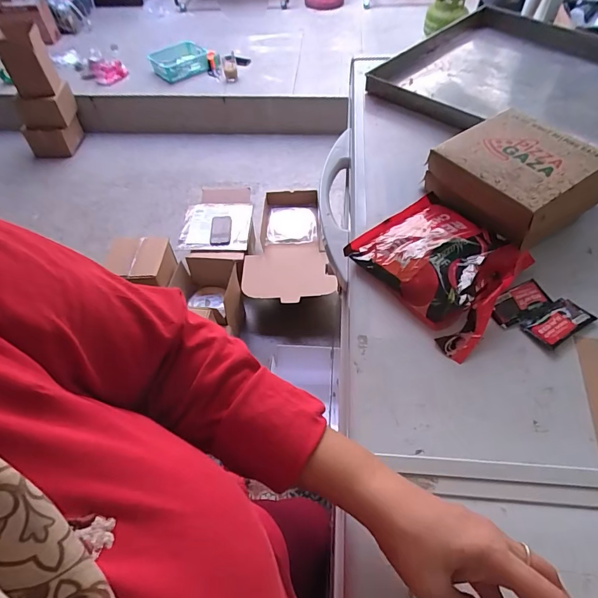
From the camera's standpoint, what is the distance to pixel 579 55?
0.79 m

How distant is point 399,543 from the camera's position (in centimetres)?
25.1

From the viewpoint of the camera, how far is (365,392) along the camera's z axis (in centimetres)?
39.4

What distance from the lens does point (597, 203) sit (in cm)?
51.8

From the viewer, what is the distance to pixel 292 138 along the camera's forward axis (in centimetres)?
242.5

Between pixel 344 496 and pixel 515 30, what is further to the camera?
pixel 515 30

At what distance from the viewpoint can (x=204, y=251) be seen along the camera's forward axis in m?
1.63

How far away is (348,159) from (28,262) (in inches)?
21.77

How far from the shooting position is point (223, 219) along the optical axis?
1.68 meters

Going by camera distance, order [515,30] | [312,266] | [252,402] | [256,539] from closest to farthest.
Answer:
[256,539], [252,402], [515,30], [312,266]

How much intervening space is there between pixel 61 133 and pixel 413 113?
2395 millimetres

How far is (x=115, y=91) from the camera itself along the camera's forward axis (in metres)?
2.46

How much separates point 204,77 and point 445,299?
8.454ft

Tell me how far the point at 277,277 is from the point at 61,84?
1906mm

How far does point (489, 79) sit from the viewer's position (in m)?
0.76

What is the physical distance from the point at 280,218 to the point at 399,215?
124.2 centimetres

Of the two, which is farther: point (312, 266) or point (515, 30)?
point (312, 266)

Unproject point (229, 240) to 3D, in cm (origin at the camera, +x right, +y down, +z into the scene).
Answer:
(-28.2, -23.8, 163.4)

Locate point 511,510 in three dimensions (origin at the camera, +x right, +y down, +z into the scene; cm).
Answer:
(17.0, 17.0, 32.3)

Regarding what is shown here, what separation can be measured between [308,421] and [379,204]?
391mm

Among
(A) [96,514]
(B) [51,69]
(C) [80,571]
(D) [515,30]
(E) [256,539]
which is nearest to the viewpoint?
(C) [80,571]

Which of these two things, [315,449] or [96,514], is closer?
[96,514]

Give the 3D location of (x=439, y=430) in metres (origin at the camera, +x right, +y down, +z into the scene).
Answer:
(0.127, 0.119, 0.364)
